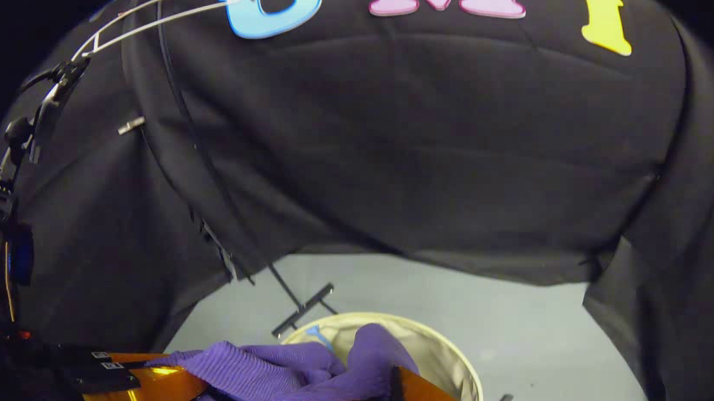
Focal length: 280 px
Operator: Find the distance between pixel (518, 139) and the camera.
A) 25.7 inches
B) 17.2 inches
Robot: A
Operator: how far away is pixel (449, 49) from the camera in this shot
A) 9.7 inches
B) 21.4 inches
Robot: B
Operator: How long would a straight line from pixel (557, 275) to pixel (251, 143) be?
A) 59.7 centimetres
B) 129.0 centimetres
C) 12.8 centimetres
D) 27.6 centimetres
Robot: B
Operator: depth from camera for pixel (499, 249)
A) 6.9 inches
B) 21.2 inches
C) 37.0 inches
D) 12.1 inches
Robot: C
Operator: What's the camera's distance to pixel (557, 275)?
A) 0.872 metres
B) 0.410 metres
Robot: A
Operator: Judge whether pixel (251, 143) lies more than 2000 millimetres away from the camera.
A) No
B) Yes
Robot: A
